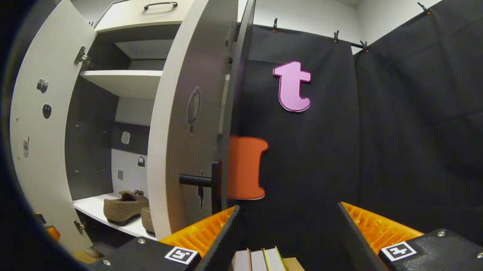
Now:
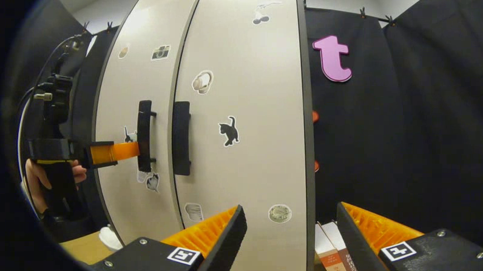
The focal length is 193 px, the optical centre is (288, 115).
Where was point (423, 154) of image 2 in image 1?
[375, 193]
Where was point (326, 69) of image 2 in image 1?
[283, 97]
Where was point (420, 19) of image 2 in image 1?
[394, 48]
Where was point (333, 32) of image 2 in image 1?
[298, 57]
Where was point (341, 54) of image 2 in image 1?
[302, 82]
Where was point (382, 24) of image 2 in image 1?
[354, 50]
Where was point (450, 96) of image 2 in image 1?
[412, 136]
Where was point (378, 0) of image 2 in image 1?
[360, 22]
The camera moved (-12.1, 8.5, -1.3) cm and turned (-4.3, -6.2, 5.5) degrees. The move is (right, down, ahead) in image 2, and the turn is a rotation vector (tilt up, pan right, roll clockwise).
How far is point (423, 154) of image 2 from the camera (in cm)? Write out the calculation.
Same point in image 1: (375, 193)
Lens distortion: too large to triangulate
Estimated depth ~ 68.2 cm
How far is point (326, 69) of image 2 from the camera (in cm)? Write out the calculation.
Same point in image 1: (283, 97)
Lens distortion: too large to triangulate
Estimated depth ~ 87.1 cm
